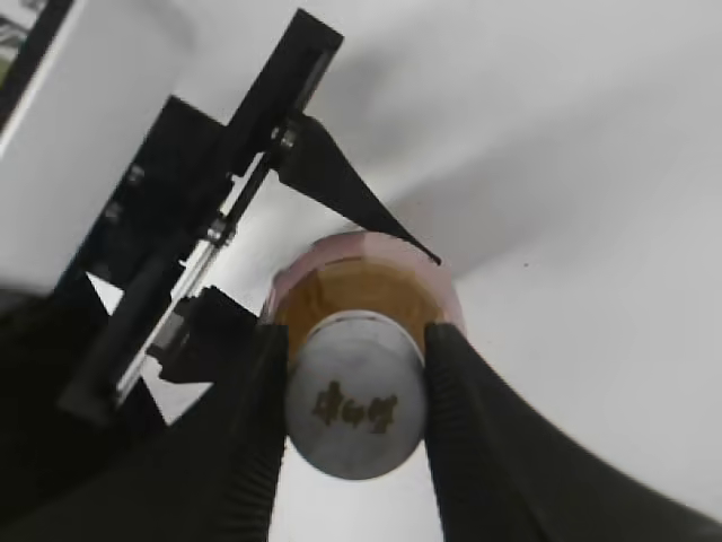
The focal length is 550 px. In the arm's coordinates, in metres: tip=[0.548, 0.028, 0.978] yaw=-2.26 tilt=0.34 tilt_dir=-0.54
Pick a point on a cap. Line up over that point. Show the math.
Cap: pixel (355, 414)
Spot straight below the gripper: (358, 366)
Gap right in the picture ≈ 0.000 m
Gap up in the picture ≈ -0.006 m
Picture right, in the arm's axes = (cos(yaw), sin(yaw)) = (cos(-2.26), sin(-2.26)) = (-0.636, -0.772)
Picture up, in the arm's axes = (-sin(yaw), cos(yaw)) = (0.772, -0.636)
Move = gap right × picture right + gap up × picture up = 0.000 × (-0.636, -0.772) + (-0.006) × (0.772, -0.636) = (-0.005, 0.004) m
Target = tip + move = (0.548, 0.028) + (-0.005, 0.004) = (0.543, 0.032) m
Length of the move = √((-0.005)² + 0.004²) = 0.006 m
Lined up to begin with (within 0.02 m)? 0.006 < 0.02, so yes
